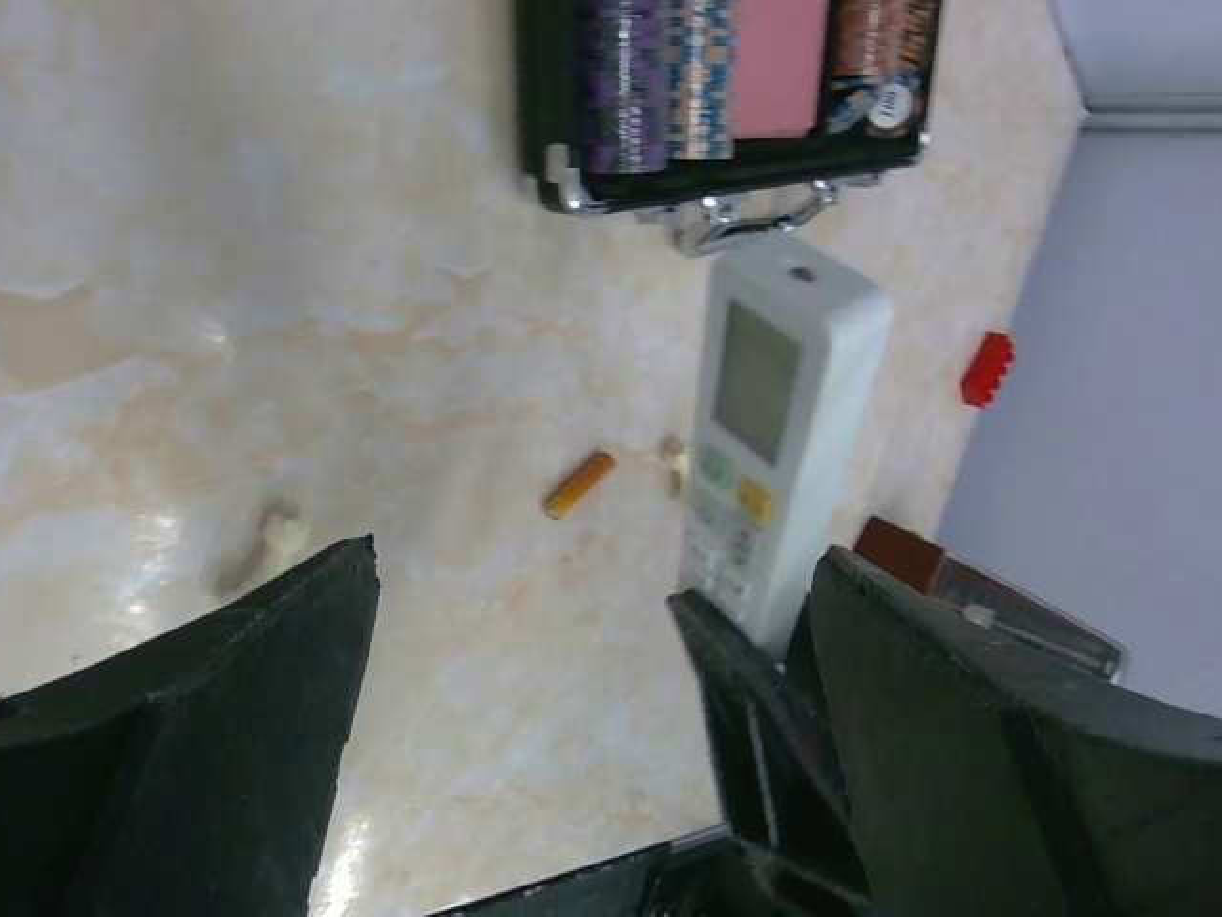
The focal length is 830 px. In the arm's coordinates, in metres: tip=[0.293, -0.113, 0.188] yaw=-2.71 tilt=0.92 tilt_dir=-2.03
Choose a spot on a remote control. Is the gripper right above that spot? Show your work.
Remote control: pixel (776, 432)
Going straight down, the gripper lands at: (197, 388)
Error right in the image ≈ 0.060 m
Error up in the image ≈ 0.012 m (measured in the arm's xy plane; from this camera angle, the point appears below the landing spot)
Image right, in the arm's axes = (cos(yaw), sin(yaw)) = (cos(-2.71), sin(-2.71)) = (-0.908, -0.418)
Image up, in the arm's axes = (-sin(yaw), cos(yaw)) = (0.418, -0.908)
Move = error right * image right + error up * image up = 0.060 * (-0.908, -0.418) + 0.012 * (0.418, -0.908) = (-0.049, -0.036) m
New position = tip + move = (0.293, -0.113) + (-0.049, -0.036) = (0.244, -0.149) m
Distance to move = sqrt((-0.049)^2 + (-0.036)^2) = 0.061 m
Lined up (within 0.02 m)? 0.061 >= 0.02, so no
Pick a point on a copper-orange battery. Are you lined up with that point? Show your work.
Copper-orange battery: pixel (581, 484)
Going straight down, the gripper lands at: (197, 388)
Error right in the image ≈ 0.171 m
Error up in the image ≈ -0.079 m
Image right, in the arm's axes = (cos(yaw), sin(yaw)) = (cos(-2.71), sin(-2.71)) = (-0.908, -0.418)
Image up, in the arm's axes = (-sin(yaw), cos(yaw)) = (0.418, -0.908)
Move = error right * image right + error up * image up = 0.171 * (-0.908, -0.418) + (-0.079) * (0.418, -0.908) = (-0.188, 0.000) m
New position = tip + move = (0.293, -0.113) + (-0.188, 0.000) = (0.105, -0.113) m
Distance to move = sqrt((-0.188)^2 + 0.000^2) = 0.188 m
Lined up (within 0.02 m)? 0.188 >= 0.02, so no
